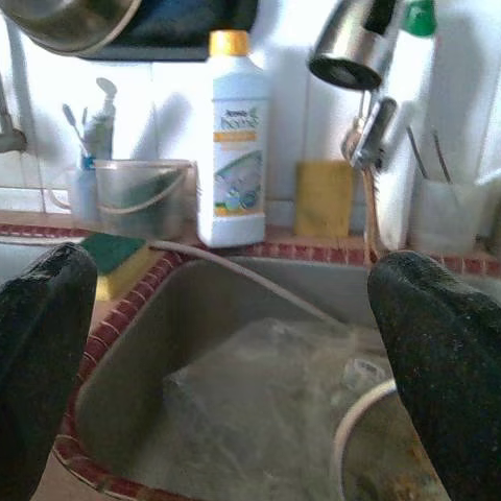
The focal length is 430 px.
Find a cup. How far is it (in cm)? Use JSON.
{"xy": [448, 209], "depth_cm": 44.0}
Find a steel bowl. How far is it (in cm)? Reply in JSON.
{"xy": [67, 26], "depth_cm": 47.5}
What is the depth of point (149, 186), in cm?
47.0
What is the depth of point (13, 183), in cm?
64.9
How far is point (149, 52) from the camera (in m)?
0.51
